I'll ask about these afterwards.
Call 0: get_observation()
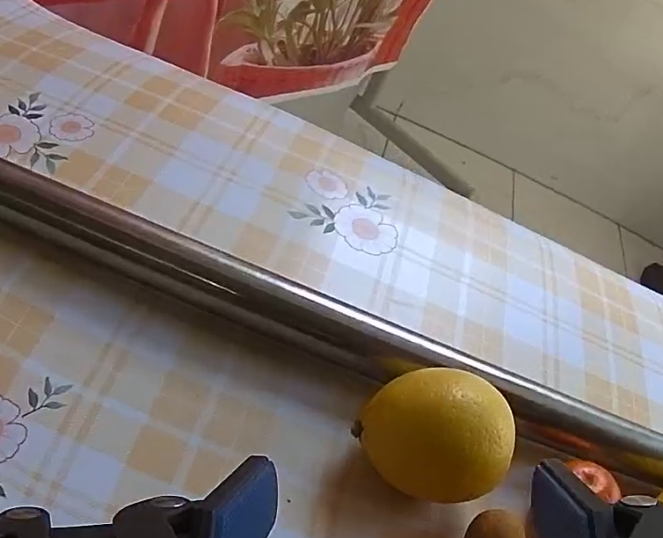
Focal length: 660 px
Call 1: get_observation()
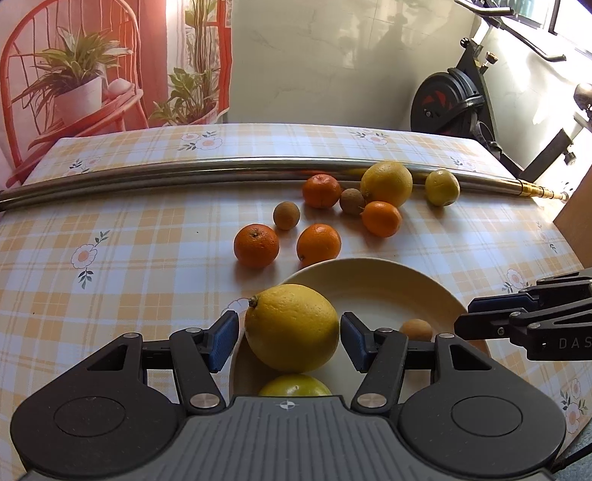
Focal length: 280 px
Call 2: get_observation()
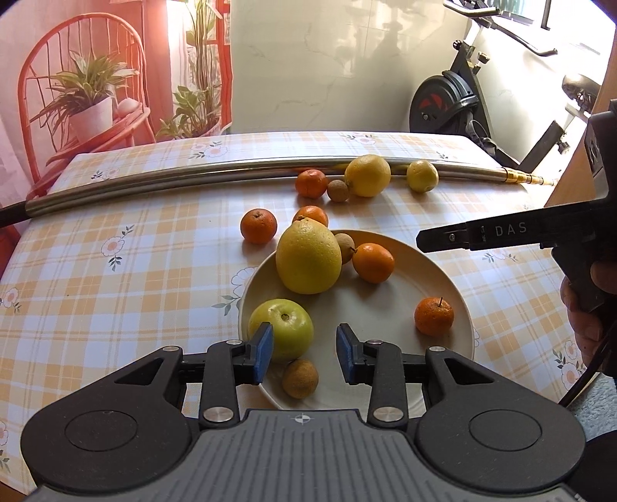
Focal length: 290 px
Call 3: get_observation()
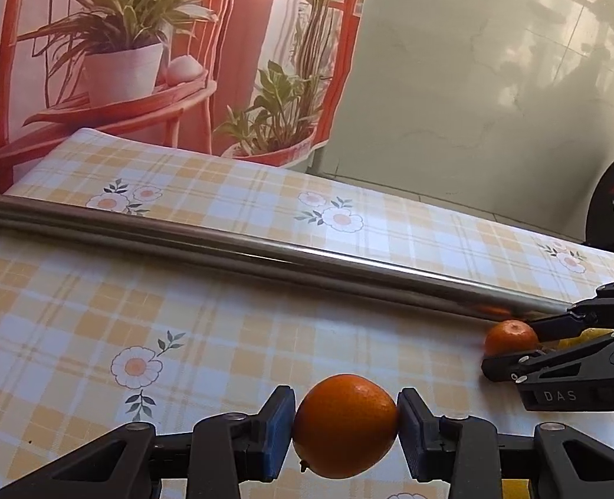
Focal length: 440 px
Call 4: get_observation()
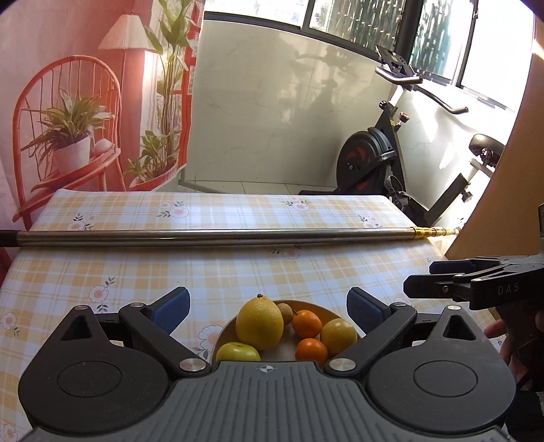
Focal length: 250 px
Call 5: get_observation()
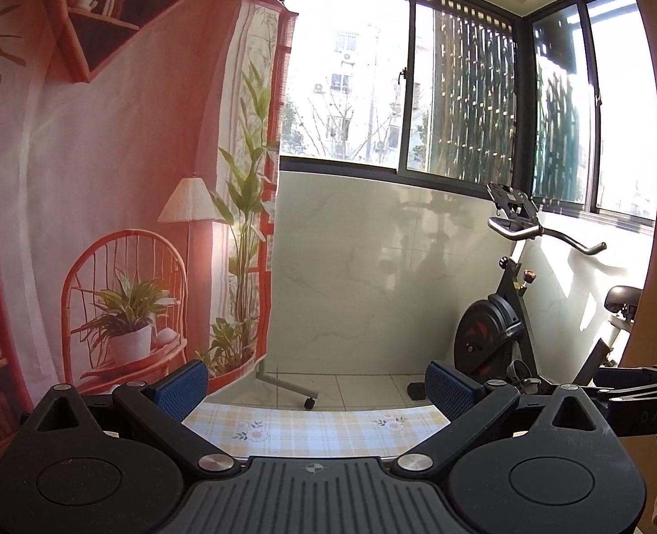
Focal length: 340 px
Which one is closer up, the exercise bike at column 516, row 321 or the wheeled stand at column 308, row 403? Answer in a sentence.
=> The exercise bike is nearer the lens.
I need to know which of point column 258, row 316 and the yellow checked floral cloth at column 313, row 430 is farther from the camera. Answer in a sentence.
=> It's point column 258, row 316.
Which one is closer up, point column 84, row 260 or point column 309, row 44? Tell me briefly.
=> point column 84, row 260
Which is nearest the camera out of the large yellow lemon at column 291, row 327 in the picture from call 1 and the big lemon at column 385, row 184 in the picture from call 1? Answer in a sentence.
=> The large yellow lemon sits closer.
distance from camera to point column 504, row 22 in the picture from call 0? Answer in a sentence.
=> Point column 504, row 22 in the picture from call 0 sits about 124.4 centimetres away.
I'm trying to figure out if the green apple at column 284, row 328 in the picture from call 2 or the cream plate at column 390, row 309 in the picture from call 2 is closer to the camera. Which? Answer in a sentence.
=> The green apple is nearer the lens.
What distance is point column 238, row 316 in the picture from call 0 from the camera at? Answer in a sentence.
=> I'd say 29.0 centimetres.
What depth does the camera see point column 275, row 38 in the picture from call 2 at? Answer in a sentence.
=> It's roughly 104.6 centimetres from the lens.
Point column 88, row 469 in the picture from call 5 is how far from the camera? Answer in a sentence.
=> That's 4.5 centimetres.
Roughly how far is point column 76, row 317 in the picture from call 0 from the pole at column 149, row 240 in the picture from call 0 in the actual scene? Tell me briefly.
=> 4.7 centimetres
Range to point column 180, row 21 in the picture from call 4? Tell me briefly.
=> Roughly 72.1 centimetres.
